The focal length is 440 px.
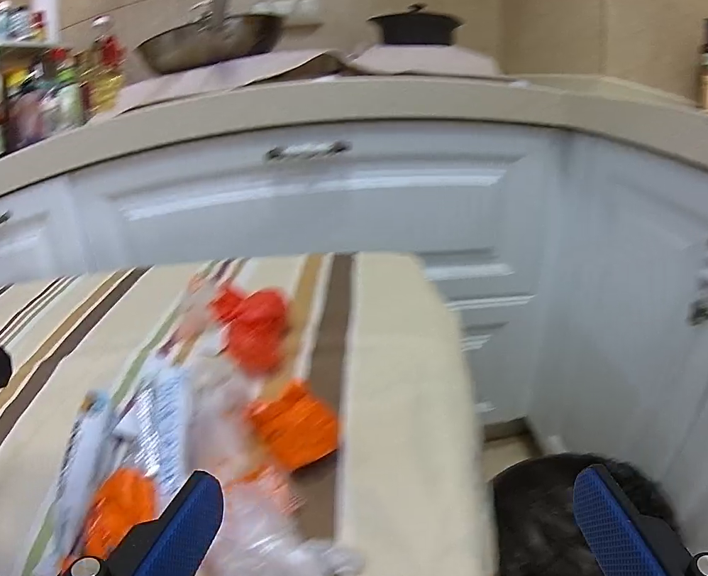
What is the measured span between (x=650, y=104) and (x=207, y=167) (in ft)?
1.973

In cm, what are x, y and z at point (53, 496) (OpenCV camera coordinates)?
(-20.3, 12.4, 21.3)

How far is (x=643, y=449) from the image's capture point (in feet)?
1.594

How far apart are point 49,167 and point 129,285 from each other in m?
0.281

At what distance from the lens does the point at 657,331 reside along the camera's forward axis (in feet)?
1.519

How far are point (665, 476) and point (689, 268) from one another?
0.278 metres

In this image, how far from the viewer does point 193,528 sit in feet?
0.296

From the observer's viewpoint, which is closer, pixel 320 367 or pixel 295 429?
pixel 295 429

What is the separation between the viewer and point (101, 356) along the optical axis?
36.3cm

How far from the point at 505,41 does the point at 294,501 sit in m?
1.243

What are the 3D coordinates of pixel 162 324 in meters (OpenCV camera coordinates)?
(-0.195, 0.031, 0.413)

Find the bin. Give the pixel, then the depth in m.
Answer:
(560, 560), 0.420 m

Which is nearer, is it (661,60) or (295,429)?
(295,429)

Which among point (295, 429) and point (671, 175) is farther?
point (671, 175)

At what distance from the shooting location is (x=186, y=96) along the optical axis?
1.959ft

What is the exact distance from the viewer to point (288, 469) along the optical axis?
21.6 centimetres

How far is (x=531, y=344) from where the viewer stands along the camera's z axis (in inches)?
32.12

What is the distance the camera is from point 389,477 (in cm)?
22.4
